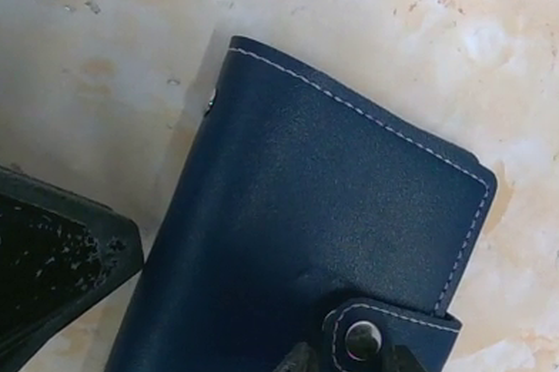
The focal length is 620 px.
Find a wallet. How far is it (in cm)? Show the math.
Pixel: (324, 221)
Edge pixels: (152, 249), (443, 361)
Size in pixels = sqrt((443 - 152)**2 + (361 - 249)**2) = 312 px
Real size ~ 7.8 cm
Distance from the camera = focal length * real size / size in pixels = 620 * 7.8 / 312 = 15.5 cm
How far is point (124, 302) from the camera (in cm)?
14.8
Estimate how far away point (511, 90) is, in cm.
17.7
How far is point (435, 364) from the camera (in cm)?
16.2
